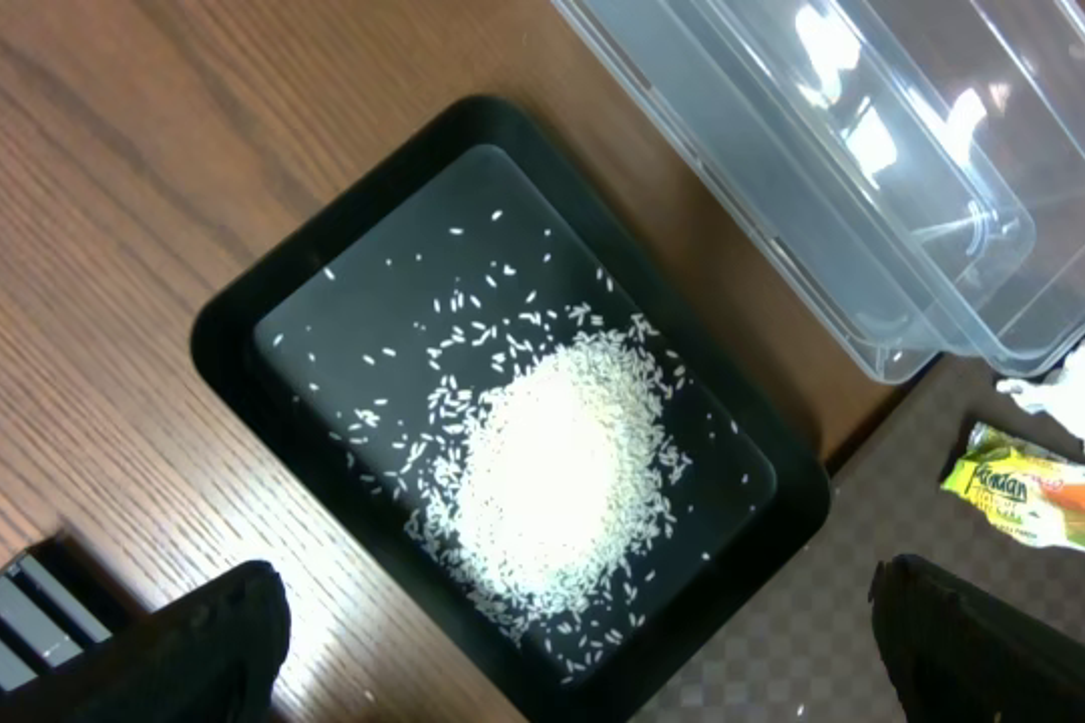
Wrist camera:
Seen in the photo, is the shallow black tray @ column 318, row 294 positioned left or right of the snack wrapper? Left.
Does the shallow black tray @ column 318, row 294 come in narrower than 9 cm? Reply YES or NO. NO.
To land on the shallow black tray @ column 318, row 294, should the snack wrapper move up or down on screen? Up.
